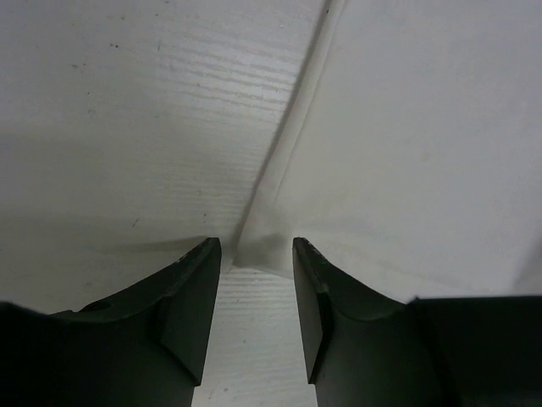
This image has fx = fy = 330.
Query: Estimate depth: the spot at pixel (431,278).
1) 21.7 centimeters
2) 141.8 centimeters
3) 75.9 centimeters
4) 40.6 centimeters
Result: 1) 21.7 centimeters
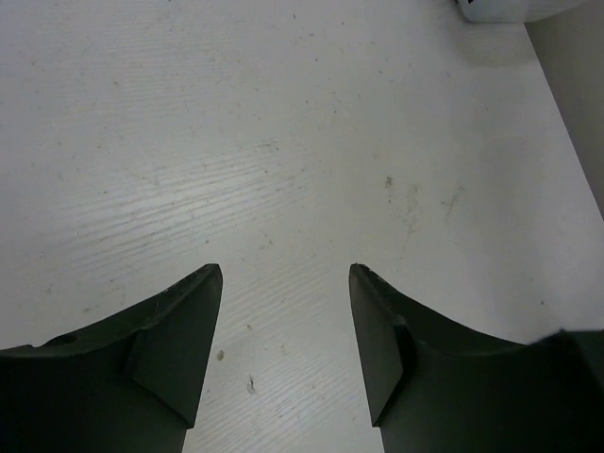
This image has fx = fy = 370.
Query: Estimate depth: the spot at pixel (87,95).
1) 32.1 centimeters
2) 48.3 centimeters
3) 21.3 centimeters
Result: 3) 21.3 centimeters
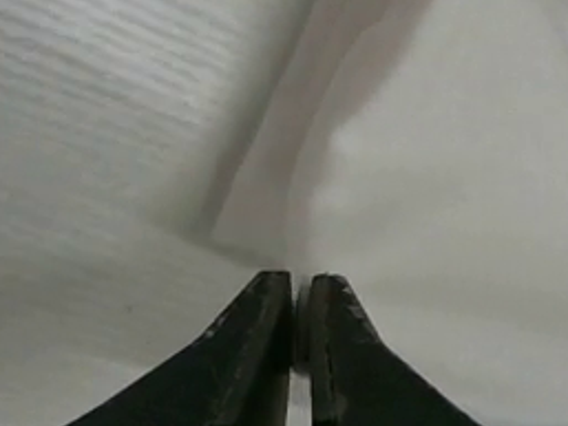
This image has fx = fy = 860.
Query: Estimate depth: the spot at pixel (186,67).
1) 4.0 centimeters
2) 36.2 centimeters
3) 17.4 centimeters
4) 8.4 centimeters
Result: 3) 17.4 centimeters
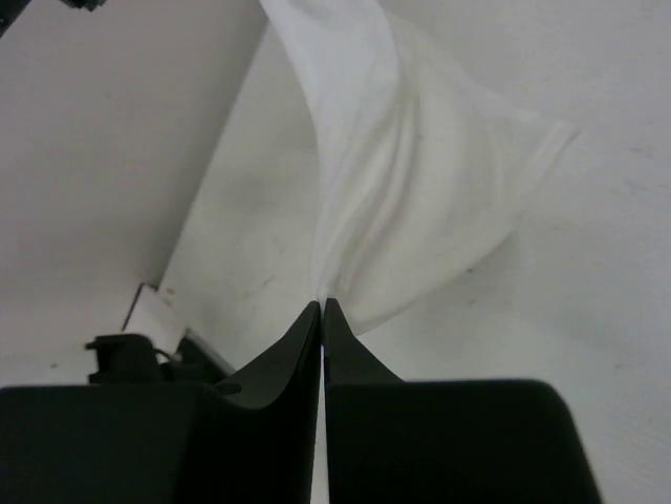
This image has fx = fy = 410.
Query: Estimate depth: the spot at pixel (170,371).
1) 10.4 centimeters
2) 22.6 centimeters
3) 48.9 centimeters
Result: 3) 48.9 centimeters
